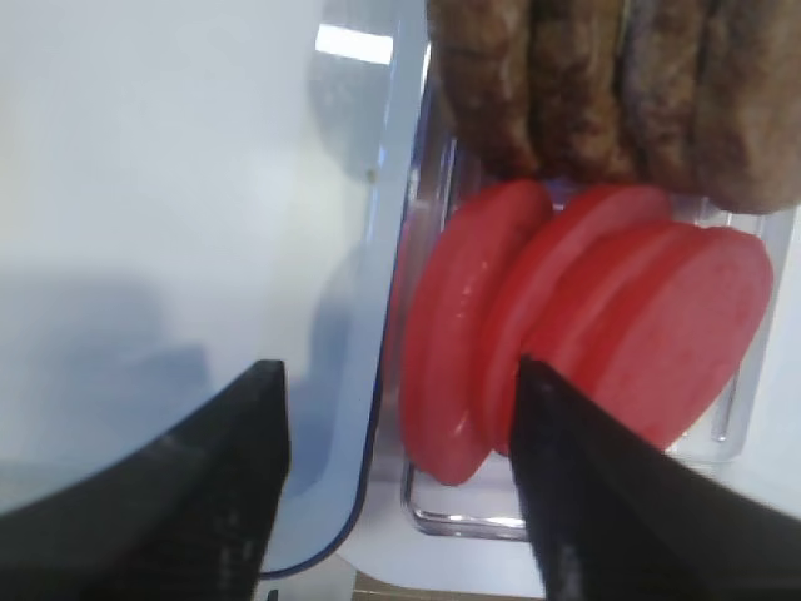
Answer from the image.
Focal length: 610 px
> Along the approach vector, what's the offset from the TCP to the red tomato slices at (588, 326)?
The gripper's remaining advance to be level with the red tomato slices at (588, 326) is 30 mm.
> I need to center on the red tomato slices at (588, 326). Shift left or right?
To grasp the red tomato slices at (588, 326), the jaws have to slide right.
